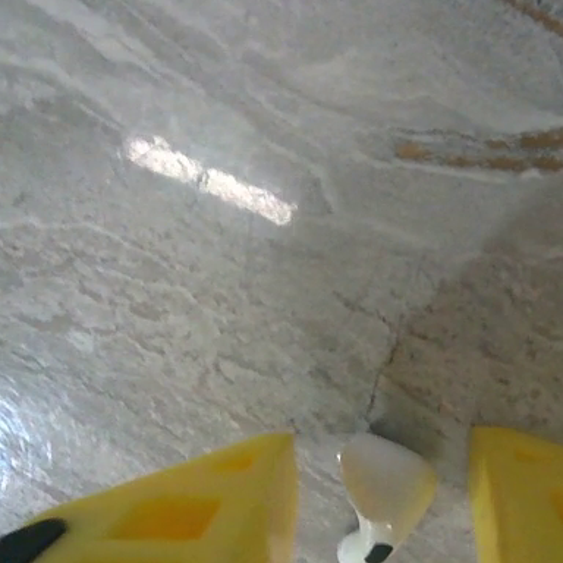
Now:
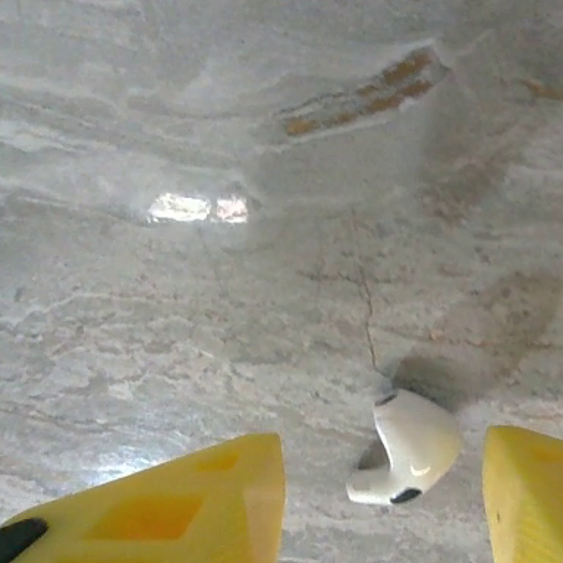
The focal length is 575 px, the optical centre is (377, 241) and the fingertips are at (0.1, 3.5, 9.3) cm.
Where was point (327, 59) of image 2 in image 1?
[473, 98]
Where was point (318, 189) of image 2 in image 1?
[399, 221]
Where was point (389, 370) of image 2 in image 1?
[379, 424]
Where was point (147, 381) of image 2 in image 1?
[116, 341]
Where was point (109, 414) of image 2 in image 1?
[56, 358]
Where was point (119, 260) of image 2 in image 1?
[150, 207]
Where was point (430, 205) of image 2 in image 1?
[503, 281]
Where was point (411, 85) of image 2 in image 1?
[543, 158]
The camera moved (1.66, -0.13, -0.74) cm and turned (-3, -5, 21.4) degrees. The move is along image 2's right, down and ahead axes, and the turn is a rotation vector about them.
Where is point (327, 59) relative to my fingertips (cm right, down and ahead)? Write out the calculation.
Match in image 1: (473, 98)
Lens distortion: small
Corrected for the turn = (473, 98) rotated by (3, 5, -21.4) degrees = (459, 28)
Parallax in x = 459 − 327 = 132 px
Pixels from centre = 459 − 377 = 82 px
Depth = (focal length × move right − pixels from centre × move ahead) / parallax = (575 × 1.66 − 82 × (-0.74)) / 132 = (954.5 − (-60.68)) / 132 = 1015.18 / 132 = 7.7 cm
Right of the camera = (x − centre x) × depth / focal length = (327 − 377) × 7.7 / 575 = -0.7 cm
Down from the camera = (y − centre y) × depth / focal length = (59 − 241) × 7.7 / 575 = -2.4 cm
From the fingertips = (right, down, depth) − fingertips = (-0.7, -2.4, 7.7) − (0.1, 3.5, 9.3) = (-0.8, -5.9, -1.6) cm
Between the fingers? no
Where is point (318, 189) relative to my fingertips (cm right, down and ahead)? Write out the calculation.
Match in image 1: (399, 221)
Lens distortion: small
Corrected for the turn = (399, 221) rotated by (3, 5, -21.4) degrees = (434, 175)
Parallax in x = 434 − 318 = 116 px
Pixels from centre = 434 − 377 = 57 px
Depth = (focal length × move right − pixels from centre × move ahead) / parallax = (575 × 1.66 − 57 × (-0.74)) / 116 = (954.5 − (-42.18)) / 116 = 996.68 / 116 = 8.6 cm
Right of the camera = (x − centre x) × depth / focal length = (318 − 377) × 8.6 / 575 = -0.9 cm
Down from the camera = (y − centre y) × depth / focal length = (189 − 241) × 8.6 / 575 = -0.8 cm
From the fingertips = (right, down, depth) − fingertips = (-0.9, -0.8, 8.6) − (0.1, 3.5, 9.3) = (-1.0, -4.3, -0.7) cm
Between the fingers? no
